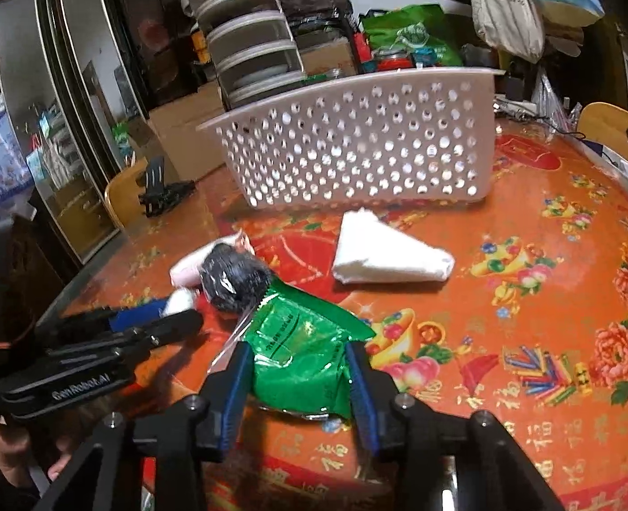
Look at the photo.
Compare point (235, 425) with point (298, 484): which one is closer to the camera?
Point (235, 425).
How far is point (275, 382) from where the picture was taken (m)? No need to be exact.
0.11 m.
Checking: how far is point (119, 202) from my camera right now (m)? No need to be exact.
0.59 m.
How far apart, point to point, are point (119, 202) and point (275, 382) (m)? No need to be exact.
0.72 m.
Is the gap between the camera and point (76, 287) smaller than 0.2 m?
No.
